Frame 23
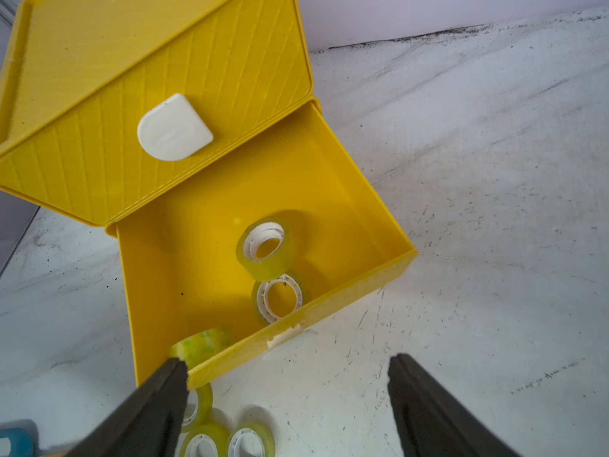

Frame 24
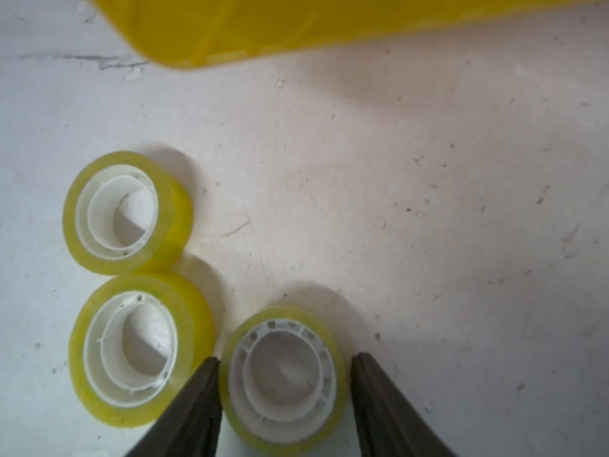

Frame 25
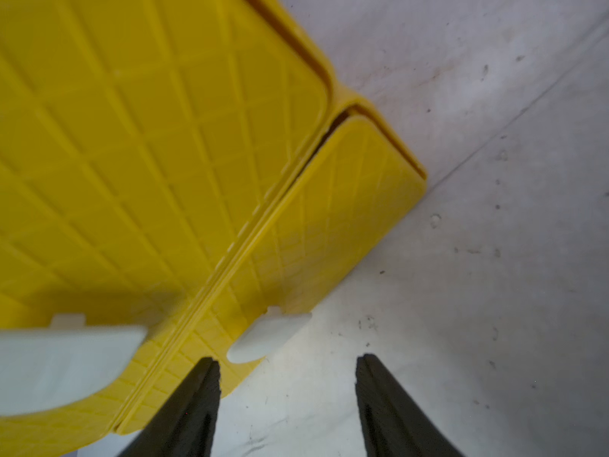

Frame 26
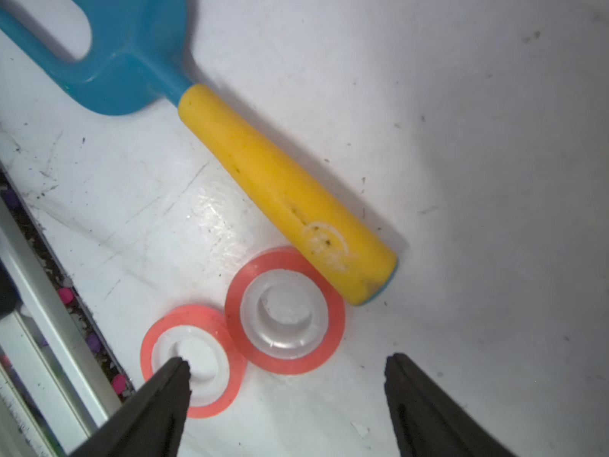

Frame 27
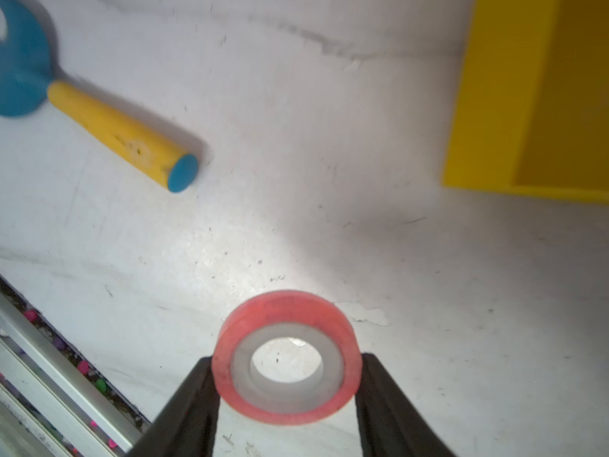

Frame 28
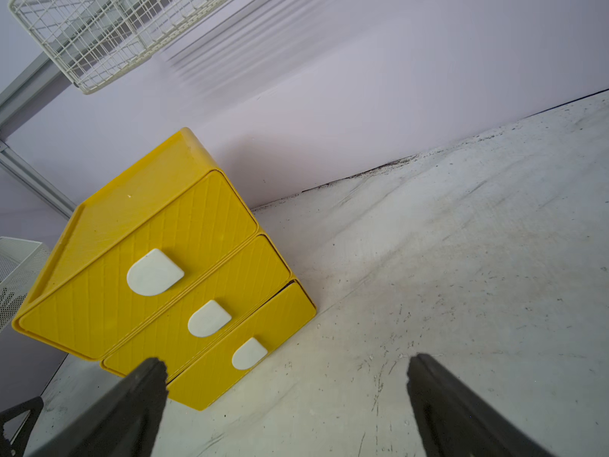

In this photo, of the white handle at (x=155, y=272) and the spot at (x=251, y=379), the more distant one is the spot at (x=251, y=379).
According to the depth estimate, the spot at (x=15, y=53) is 382mm from the camera.
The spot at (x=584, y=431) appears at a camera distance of 200mm.
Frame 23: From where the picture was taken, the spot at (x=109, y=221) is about 181mm away.
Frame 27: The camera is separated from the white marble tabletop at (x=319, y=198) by 163mm.
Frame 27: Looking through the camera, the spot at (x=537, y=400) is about 174mm away.
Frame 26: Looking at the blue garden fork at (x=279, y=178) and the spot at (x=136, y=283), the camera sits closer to the blue garden fork at (x=279, y=178).
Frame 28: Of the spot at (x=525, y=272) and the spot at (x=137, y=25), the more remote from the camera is the spot at (x=137, y=25).
